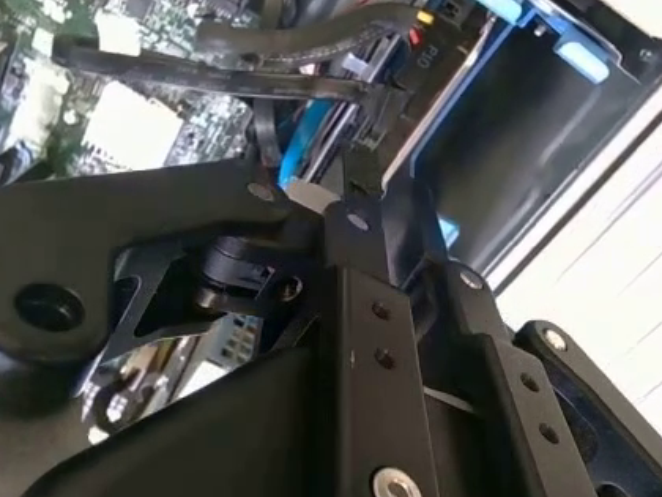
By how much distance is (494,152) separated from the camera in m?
0.260

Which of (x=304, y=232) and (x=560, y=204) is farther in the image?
(x=560, y=204)

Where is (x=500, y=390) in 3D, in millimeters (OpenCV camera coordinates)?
(24, 20, 87)

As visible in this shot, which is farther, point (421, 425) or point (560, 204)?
point (560, 204)

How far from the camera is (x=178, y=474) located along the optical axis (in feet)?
0.213

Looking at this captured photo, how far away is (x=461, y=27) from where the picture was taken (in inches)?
6.99

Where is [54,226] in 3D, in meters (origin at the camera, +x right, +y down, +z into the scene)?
(-0.035, -0.003, 0.080)

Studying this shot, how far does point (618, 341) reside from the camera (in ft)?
1.390

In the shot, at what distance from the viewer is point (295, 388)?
3.23 inches

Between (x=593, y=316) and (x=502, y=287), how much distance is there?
241 millimetres

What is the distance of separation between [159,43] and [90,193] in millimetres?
264

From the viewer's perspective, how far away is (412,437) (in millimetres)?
73

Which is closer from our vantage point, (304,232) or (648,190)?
(304,232)

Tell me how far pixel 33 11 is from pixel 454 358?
31.7 centimetres

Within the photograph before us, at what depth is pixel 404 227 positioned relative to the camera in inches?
5.34

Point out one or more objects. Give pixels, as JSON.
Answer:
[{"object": "black wire", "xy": [304, 41]}]

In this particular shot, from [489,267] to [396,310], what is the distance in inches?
5.08

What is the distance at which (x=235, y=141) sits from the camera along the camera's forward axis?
35.1 centimetres
